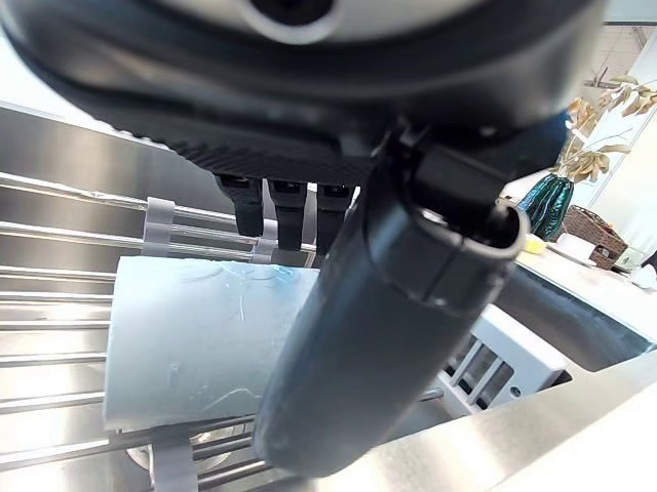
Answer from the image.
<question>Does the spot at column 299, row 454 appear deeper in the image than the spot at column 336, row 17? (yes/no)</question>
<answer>yes</answer>
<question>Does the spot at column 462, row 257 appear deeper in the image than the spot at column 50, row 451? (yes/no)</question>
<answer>no</answer>
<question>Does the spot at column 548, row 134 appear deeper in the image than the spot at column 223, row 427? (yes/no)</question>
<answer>no</answer>
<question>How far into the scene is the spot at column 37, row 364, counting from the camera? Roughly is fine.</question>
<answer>about 13 cm</answer>
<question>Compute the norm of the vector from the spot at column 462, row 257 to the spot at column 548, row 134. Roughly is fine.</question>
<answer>about 3 cm</answer>
